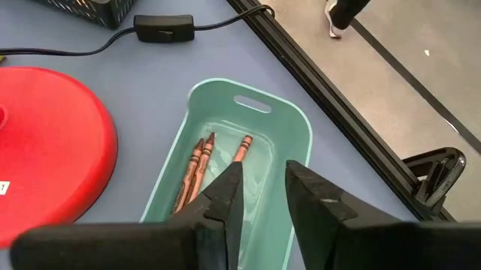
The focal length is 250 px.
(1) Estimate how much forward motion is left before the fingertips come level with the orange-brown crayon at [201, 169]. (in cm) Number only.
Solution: 10.1
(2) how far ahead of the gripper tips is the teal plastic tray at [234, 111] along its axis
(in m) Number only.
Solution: 0.126
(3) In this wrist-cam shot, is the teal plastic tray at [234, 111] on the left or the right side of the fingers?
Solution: left
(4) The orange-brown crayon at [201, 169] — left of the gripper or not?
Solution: Yes
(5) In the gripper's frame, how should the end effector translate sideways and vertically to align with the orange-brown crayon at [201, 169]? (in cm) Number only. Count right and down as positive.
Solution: (-4.7, 5.1)
